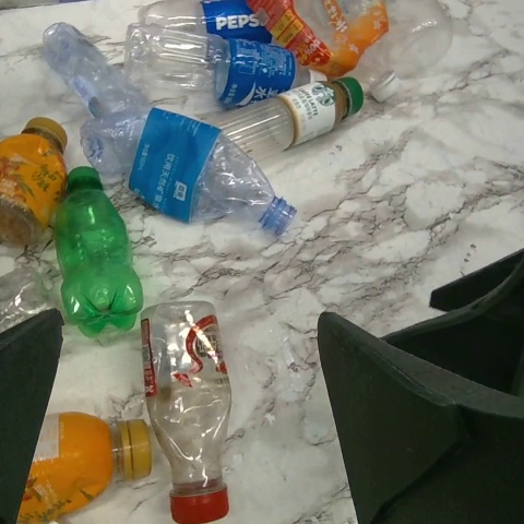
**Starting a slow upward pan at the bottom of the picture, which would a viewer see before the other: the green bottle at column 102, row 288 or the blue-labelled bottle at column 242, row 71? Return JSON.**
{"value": "the green bottle"}

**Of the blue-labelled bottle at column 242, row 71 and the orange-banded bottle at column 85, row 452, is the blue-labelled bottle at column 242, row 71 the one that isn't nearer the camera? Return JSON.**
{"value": "yes"}

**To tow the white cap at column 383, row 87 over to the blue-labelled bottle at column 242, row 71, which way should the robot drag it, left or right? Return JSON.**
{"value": "left"}

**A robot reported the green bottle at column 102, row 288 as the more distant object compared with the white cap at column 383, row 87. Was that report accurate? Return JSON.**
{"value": "no"}

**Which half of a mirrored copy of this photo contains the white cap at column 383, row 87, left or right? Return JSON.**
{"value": "left"}

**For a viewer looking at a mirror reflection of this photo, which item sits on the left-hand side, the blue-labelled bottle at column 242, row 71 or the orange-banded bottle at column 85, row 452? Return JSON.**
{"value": "the blue-labelled bottle"}

